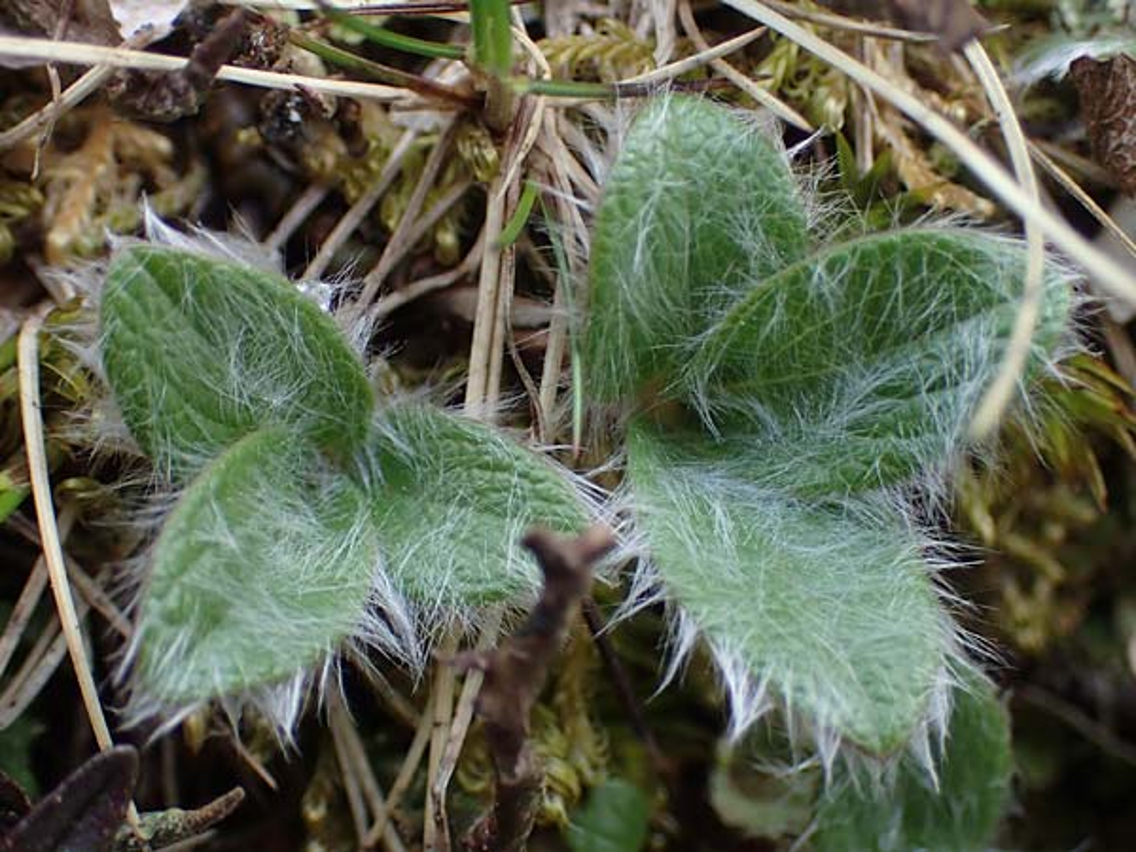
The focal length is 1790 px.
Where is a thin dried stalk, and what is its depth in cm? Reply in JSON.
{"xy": [50, 521], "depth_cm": 9.4}
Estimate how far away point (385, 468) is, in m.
0.096
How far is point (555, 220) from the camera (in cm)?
10.1
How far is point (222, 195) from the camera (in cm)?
10.6
